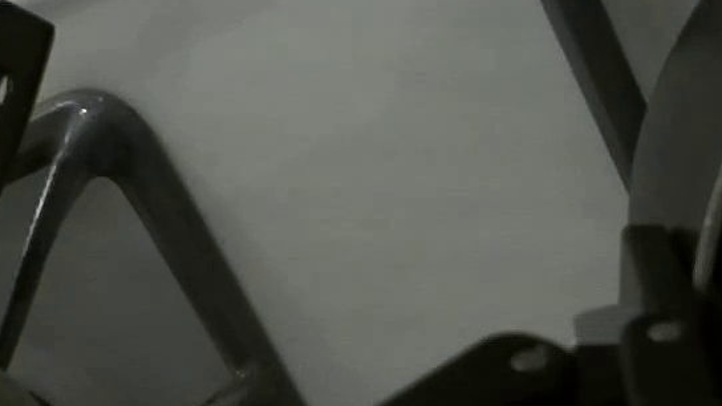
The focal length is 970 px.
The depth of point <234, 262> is 0.36 m.
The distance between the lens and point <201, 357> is 0.37 m.
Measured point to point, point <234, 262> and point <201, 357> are 0.04 m apart.
